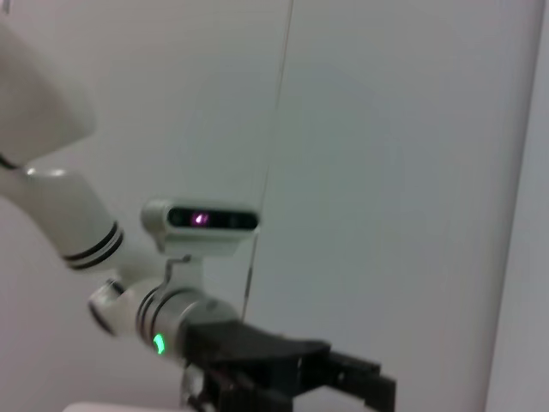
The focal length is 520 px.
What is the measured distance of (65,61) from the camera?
678 mm

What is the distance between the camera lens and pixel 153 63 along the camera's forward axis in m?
0.688

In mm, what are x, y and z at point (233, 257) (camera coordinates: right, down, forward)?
(-64, 68, 714)

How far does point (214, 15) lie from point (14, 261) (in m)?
0.420

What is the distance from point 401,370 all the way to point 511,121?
0.389 meters

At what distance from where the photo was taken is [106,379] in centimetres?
70.9

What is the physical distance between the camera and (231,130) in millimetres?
702

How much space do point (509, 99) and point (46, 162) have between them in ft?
2.098

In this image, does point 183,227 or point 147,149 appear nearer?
point 183,227

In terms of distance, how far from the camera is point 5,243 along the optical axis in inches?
27.21

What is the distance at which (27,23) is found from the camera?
677mm

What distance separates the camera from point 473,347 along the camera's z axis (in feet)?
2.491

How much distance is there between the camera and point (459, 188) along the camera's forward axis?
74.4 cm

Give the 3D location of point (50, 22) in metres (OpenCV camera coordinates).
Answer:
(-0.297, -0.239, 0.677)

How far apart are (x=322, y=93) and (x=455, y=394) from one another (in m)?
0.471

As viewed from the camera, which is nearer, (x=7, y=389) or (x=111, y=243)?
(x=111, y=243)

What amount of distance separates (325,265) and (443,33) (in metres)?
0.364

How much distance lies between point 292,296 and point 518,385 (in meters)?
0.320

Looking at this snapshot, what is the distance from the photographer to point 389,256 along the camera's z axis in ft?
2.421

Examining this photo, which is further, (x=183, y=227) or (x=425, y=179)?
(x=425, y=179)

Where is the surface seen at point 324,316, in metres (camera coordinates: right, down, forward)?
(0.063, 0.153, 0.733)
